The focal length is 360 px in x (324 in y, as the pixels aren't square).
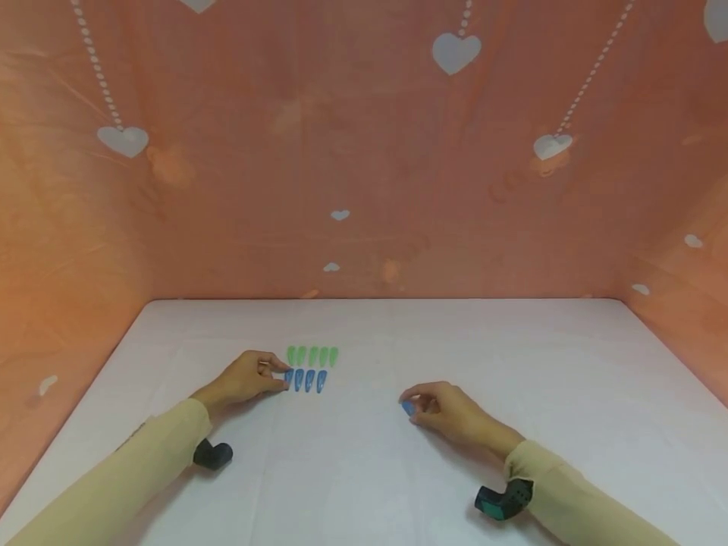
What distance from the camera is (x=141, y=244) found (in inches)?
22.78

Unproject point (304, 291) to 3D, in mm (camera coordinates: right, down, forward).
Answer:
(-124, 42, 737)

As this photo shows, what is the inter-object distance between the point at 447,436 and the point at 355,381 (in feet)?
0.573

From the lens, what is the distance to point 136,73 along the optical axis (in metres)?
0.405

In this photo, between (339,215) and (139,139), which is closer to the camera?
(139,139)

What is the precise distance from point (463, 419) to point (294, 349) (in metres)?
0.305

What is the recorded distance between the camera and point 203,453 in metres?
0.430

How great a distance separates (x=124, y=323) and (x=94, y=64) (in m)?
0.453

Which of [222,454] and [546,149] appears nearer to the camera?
[222,454]

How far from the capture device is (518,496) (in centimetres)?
40.2

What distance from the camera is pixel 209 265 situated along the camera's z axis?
655 mm

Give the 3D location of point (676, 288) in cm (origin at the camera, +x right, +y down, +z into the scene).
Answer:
(56.0, 3.2, 66.3)

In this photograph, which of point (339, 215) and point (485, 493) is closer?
point (485, 493)

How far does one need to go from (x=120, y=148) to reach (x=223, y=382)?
14.76 inches

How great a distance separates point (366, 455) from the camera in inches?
19.35

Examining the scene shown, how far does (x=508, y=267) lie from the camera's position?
74.0 centimetres

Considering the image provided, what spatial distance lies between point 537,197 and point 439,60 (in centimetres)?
33.1

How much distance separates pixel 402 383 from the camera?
59.5 cm

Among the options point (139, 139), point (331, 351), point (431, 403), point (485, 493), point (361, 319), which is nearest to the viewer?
point (485, 493)

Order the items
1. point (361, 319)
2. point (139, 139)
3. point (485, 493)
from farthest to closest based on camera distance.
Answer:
point (361, 319) > point (139, 139) > point (485, 493)

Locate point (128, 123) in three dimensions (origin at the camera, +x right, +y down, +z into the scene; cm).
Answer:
(-29.9, -21.1, 44.5)

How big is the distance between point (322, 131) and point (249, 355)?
1.245 ft

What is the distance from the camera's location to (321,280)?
2.366 ft
